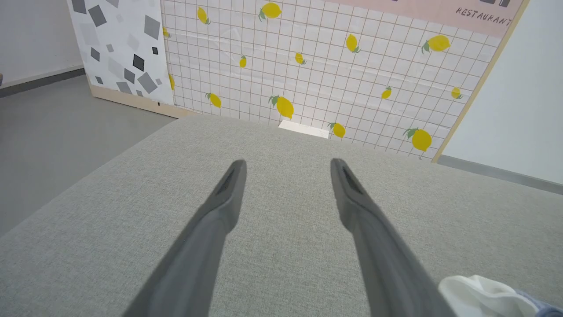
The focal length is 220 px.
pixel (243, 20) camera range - 0.81 m.
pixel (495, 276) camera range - 0.22 m.
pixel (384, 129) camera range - 0.90 m.
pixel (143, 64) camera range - 1.01 m.
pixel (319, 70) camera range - 0.84 m.
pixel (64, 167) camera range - 0.78 m.
